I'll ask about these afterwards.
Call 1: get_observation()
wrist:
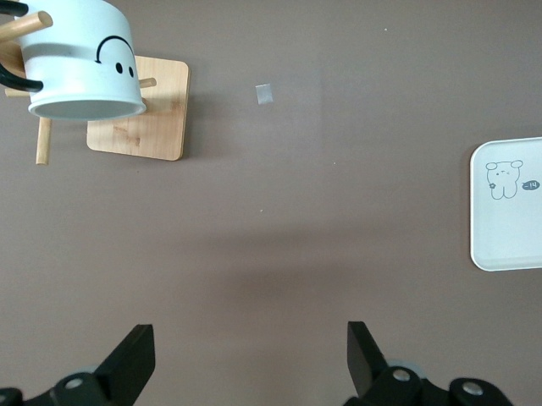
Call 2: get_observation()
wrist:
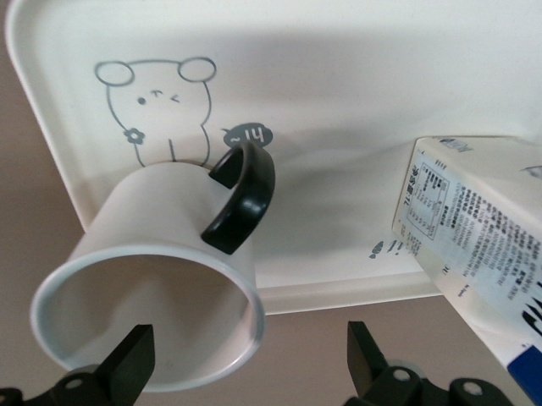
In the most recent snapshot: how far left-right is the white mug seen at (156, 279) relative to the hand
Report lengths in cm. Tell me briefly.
Should be 6.4 cm to the left.
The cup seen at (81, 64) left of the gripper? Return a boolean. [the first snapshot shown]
True
